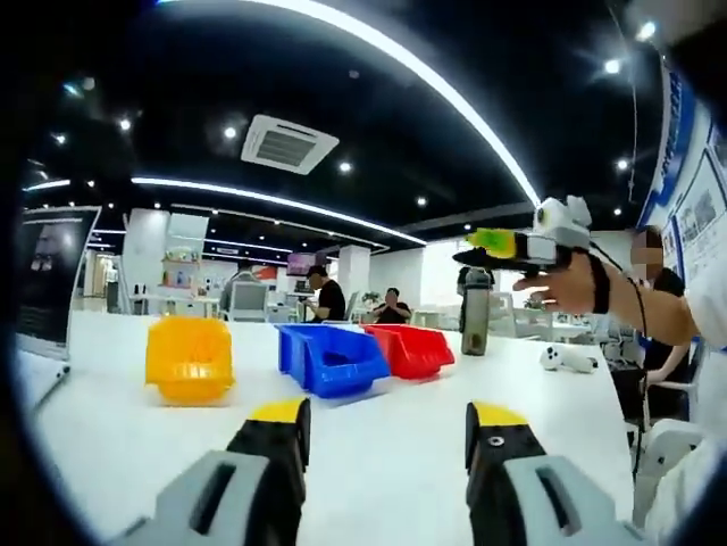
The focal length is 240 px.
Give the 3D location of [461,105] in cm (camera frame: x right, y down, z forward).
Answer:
(70.6, -161.6, 149.1)

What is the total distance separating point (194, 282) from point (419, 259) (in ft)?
16.52

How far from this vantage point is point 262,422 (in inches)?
3.08

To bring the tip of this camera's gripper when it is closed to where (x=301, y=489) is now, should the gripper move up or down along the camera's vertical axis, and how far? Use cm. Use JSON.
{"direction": "down", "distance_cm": 2.0}

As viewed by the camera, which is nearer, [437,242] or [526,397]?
[526,397]

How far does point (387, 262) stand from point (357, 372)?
247.24 inches

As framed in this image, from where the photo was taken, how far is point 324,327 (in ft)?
1.47

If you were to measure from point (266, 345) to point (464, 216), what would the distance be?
187.38 inches

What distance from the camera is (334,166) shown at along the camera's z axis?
9.948ft

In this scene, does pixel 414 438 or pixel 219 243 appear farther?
pixel 219 243

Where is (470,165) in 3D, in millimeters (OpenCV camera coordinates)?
(1279, -1795, 2833)

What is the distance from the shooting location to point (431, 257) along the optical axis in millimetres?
5894

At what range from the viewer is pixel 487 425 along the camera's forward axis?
0.08 meters

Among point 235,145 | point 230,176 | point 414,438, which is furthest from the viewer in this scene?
point 230,176

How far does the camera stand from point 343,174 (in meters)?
3.26

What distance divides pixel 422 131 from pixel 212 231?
540.0cm

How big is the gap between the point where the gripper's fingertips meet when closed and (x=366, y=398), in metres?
0.20

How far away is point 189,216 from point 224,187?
31.93 inches

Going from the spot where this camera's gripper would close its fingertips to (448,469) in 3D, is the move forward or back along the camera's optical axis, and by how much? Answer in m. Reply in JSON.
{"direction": "forward", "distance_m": 0.027}

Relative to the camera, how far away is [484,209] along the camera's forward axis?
418.9cm

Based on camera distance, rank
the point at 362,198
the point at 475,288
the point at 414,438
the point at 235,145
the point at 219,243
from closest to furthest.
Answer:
the point at 414,438
the point at 475,288
the point at 235,145
the point at 362,198
the point at 219,243

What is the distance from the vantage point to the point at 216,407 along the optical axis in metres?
0.20

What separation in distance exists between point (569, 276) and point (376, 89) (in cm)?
231.6

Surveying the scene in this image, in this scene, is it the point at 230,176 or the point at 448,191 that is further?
the point at 448,191

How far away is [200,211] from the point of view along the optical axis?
381.2cm

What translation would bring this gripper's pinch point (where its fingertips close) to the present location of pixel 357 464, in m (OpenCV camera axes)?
(-0.015, 0.087, 0.033)

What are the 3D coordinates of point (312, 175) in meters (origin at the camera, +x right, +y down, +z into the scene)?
(-1.013, -1.803, 3.245)
